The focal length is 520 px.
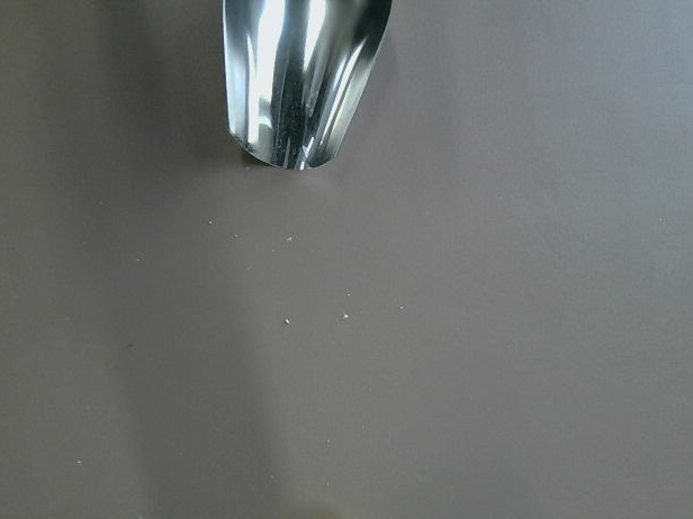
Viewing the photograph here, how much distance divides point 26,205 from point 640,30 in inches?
16.51

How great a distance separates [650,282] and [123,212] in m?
0.36

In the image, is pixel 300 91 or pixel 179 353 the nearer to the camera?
pixel 300 91

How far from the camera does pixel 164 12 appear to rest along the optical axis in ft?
1.09

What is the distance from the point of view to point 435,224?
347 millimetres

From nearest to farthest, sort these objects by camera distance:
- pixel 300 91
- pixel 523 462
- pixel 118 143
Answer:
pixel 300 91 < pixel 118 143 < pixel 523 462

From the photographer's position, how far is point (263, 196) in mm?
343

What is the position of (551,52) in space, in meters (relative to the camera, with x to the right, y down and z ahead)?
(0.134, -0.136, 0.340)

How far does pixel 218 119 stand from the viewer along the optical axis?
33.9cm

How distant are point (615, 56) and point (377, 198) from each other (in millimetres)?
182

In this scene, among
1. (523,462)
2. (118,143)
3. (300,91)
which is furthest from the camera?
(523,462)

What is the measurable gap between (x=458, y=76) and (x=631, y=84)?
4.55 inches

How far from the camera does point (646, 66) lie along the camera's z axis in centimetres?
34.3

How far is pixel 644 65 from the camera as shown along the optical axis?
1.124ft

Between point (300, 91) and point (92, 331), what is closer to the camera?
point (300, 91)

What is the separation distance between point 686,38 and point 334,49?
0.23 m

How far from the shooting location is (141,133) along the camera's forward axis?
0.34 m

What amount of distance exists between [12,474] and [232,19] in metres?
0.33

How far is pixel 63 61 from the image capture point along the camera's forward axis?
13.13 inches

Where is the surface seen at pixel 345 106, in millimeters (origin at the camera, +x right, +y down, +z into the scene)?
(0, -95, 320)

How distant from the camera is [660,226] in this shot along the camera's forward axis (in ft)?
1.15

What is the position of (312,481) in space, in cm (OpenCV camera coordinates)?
(-2.4, 15.3, 35.9)

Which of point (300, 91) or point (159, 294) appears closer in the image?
point (300, 91)
